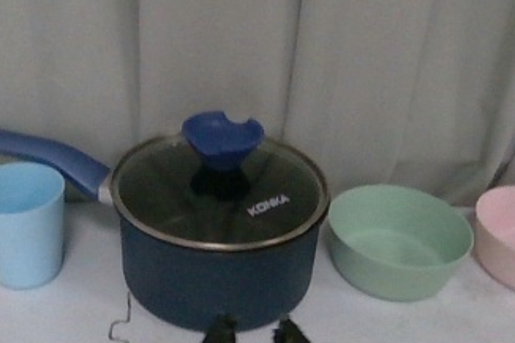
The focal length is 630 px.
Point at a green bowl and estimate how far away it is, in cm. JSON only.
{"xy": [398, 241], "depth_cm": 57.6}
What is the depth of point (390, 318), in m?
0.501
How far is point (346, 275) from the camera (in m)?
0.530
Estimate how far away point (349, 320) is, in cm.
49.8
